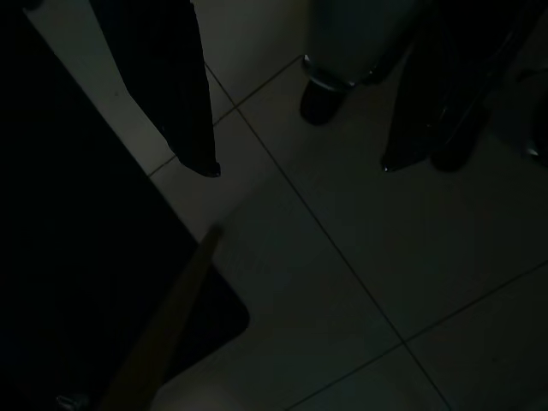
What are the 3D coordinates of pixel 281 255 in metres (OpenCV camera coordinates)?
(0.019, 0.098, 0.712)

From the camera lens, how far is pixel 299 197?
0.683 m

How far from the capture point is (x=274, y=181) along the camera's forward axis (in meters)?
0.684

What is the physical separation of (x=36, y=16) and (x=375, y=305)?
0.912 m

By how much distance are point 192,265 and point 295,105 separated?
0.352 meters

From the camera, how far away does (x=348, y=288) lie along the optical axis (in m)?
0.709

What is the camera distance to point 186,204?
2.342 feet

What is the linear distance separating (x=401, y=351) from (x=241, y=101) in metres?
0.617

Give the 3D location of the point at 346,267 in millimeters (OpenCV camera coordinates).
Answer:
(153, 121, 701)

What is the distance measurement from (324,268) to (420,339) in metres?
0.257

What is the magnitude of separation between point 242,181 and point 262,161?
5.7cm

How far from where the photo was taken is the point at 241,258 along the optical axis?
2.368ft

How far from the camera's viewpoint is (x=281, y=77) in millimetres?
644

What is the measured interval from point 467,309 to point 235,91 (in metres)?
0.644

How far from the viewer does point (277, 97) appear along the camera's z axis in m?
0.652

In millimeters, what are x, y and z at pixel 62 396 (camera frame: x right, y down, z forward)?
(-494, 443, 795)

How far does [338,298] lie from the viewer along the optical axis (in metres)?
0.716

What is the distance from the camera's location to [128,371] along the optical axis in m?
0.366
